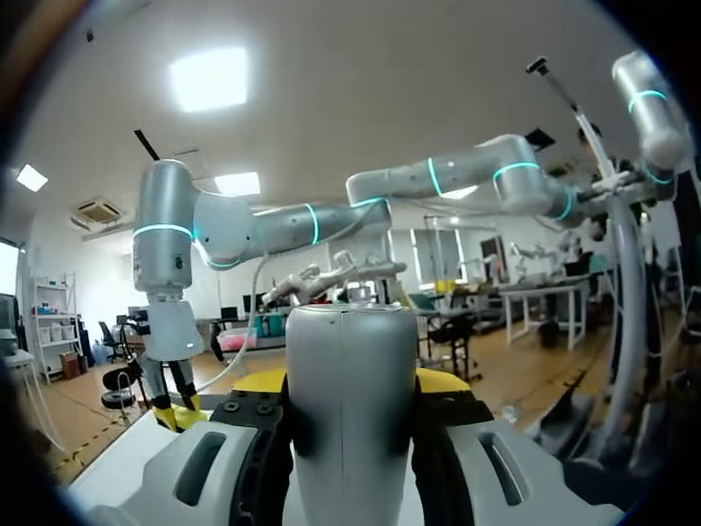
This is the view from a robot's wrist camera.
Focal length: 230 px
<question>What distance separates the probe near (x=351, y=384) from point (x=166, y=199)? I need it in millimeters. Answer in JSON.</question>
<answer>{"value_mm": 332}</answer>
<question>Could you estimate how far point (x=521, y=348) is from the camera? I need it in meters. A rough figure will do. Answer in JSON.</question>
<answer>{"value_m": 2.20}</answer>
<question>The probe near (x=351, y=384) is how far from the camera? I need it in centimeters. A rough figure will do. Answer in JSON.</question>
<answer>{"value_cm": 7}</answer>
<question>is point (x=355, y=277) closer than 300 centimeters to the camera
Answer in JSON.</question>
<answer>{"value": true}</answer>
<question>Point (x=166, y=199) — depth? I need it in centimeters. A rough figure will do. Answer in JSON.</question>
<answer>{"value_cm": 24}</answer>
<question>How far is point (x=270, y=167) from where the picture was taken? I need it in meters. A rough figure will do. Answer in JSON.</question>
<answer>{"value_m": 2.67}</answer>
